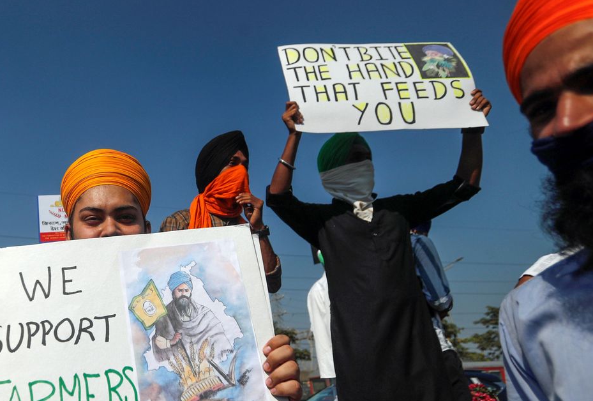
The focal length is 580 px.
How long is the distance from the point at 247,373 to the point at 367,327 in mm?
1407

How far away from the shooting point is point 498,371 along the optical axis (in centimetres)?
1966

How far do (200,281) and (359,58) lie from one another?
2.08 meters

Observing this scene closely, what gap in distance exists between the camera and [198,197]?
341cm

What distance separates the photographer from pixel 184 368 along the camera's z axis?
64.5 inches

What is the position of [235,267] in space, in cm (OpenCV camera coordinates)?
(-19, 21, 178)

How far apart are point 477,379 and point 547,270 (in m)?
9.60

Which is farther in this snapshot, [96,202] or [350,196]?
[350,196]

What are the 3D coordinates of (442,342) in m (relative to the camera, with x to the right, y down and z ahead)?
(0.99, 0.97, 3.99)

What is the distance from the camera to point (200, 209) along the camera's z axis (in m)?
3.31

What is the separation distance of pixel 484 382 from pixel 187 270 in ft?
32.0

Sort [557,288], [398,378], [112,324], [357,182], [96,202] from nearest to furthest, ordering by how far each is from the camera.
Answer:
[557,288] → [112,324] → [96,202] → [398,378] → [357,182]

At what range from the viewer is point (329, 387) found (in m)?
7.52

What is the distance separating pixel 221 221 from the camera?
3.32m

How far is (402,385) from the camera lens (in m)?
2.87

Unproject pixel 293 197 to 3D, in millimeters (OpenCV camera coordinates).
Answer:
(-19, -16, 3291)

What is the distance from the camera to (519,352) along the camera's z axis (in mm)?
1307

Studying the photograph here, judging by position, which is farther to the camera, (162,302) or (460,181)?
(460,181)

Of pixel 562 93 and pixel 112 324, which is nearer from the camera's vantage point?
pixel 562 93

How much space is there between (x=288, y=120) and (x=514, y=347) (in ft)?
6.74

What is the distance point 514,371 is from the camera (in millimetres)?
1313

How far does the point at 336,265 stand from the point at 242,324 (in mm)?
1499

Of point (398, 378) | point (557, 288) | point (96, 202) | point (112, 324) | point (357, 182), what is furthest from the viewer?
point (357, 182)
